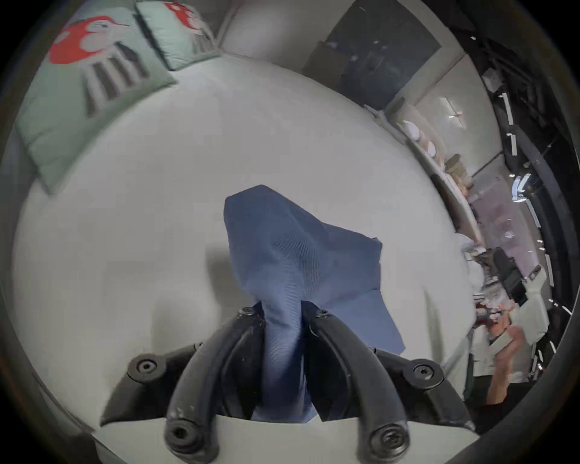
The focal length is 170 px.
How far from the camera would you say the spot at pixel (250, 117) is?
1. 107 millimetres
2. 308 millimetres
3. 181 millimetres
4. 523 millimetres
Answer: 2
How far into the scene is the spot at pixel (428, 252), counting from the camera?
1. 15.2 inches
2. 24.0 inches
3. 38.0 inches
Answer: 1
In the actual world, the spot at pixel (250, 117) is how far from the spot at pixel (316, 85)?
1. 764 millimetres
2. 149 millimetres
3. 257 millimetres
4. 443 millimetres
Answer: 1
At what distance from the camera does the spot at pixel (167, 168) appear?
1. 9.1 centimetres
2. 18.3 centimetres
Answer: 2
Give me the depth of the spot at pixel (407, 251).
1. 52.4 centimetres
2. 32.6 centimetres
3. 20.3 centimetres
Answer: 2
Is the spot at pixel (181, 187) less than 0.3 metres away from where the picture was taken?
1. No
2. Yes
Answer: 2
